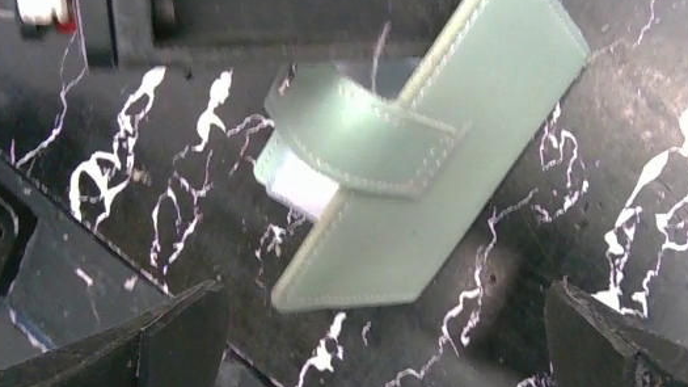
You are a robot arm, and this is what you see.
the green cover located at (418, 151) L-R distance from jaws: 0.009 m to the right.
fingers to the green cover forward along the gripper's pointing direction: 0.024 m.
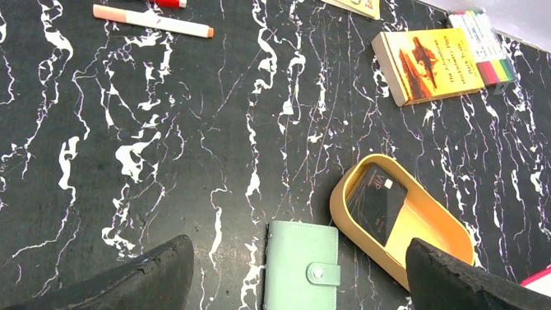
the black credit card L-R distance from jaws: 0.087 m to the right.
fingers to the black credit card forward along the gripper's pointing direction: 0.187 m.
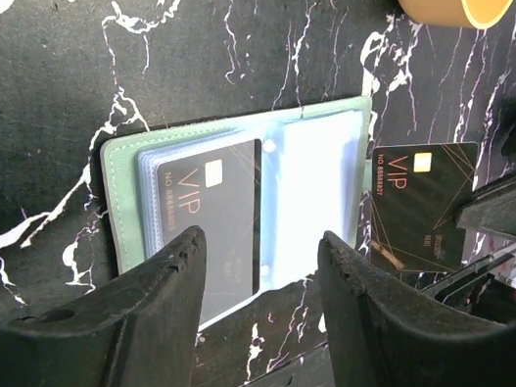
the card holder located at (306, 139) L-R distance from jaws: 0.023 m to the right.
fingers to the card holder located at (306, 139) forward along the gripper's pointing direction: 0.072 m.
